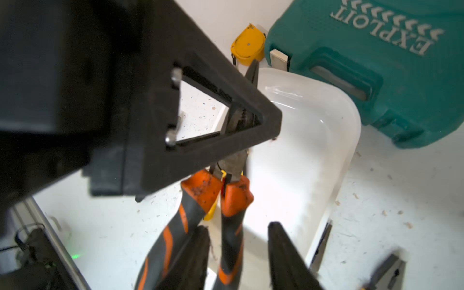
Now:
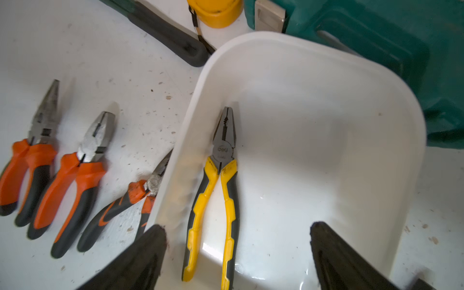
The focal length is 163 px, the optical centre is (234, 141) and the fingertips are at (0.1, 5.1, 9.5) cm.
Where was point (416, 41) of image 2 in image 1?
[375, 73]
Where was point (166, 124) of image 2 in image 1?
[210, 125]
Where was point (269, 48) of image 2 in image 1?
[275, 78]
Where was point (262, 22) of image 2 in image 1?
[275, 62]
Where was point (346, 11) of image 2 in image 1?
[329, 55]
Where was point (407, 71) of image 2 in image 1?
[373, 92]
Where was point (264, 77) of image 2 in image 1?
[276, 97]
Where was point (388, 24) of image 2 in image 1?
[354, 63]
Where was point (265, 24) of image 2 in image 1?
[277, 64]
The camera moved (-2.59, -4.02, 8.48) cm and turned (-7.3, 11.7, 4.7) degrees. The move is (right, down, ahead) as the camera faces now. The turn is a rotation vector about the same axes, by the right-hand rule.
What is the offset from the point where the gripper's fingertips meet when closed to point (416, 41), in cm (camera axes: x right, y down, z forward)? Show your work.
In image 1: (375, 73)
Lens distortion: small
Without the rotation = (375, 73) rotated by (7.3, -11.7, -4.7) degrees = (325, 49)
Disparity in x = 325 - 416 = -91 px
Pixels from centre = 325 - 234 = 91 px
Depth = (focal length * move right - pixels from centre * move ahead) / disparity = (163 * (-2.59) - 91 * 8.48) / (-91) = (-422.17 - 771.68) / (-91) = -1193.85 / (-91) = 13.1 cm
Right of the camera ≈ 14.8 cm
Down from the camera ≈ -7.6 cm
From the fingertips = (right, down, depth) - fingertips = (14.8, -7.6, 13.1) - (0.1, 5.1, 9.5) = (14.7, -12.7, 3.6) cm
Would the fingertips close on that exact spot? no
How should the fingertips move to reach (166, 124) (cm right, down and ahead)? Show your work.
In image 1: (210, 125)
Lens distortion: small
Without the rotation = (210, 125) rotated by (7.3, -11.7, -4.7) degrees = (171, 106)
Disparity in y = 106 - 124 = -18 px
Pixels from centre = 106 - 141 = -35 px
Depth = (focal length * move down - pixels from centre * move ahead) / disparity = (163 * (-4.02) - (-35) * 8.48) / (-18) = (-655.26 - (-296.8)) / (-18) = -358.46 / (-18) = 19.9 cm
Right of the camera = (x - centre x) * depth / focal length = (166 - 234) * 19.9 / 163 = -8.3 cm
Down from the camera = (y - centre y) * depth / focal length = (124 - 141) * 19.9 / 163 = -2.1 cm
From the fingertips = (right, down, depth) - fingertips = (-8.3, -2.1, 19.9) - (0.1, 5.1, 9.5) = (-8.4, -7.2, 10.4) cm
Would the fingertips close on that exact spot? no
